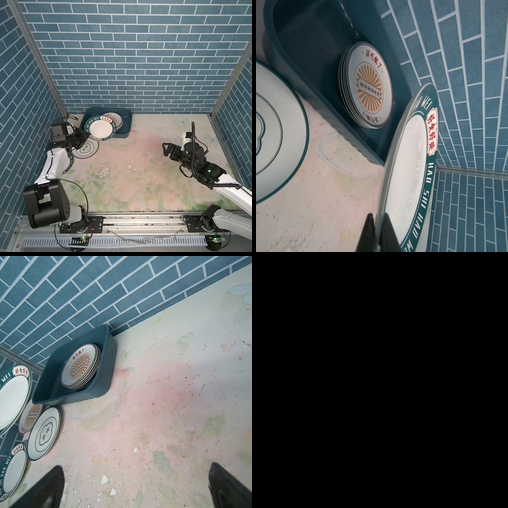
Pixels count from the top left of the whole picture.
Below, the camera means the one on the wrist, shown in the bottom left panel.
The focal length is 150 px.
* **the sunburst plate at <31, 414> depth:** 68 cm
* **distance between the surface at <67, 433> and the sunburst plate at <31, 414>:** 30 cm
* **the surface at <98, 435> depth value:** 41 cm
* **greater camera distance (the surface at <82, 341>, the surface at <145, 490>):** the surface at <82, 341>
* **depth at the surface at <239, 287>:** 36 cm
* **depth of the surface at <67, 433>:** 50 cm
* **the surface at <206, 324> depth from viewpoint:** 37 cm
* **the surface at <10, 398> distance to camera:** 39 cm
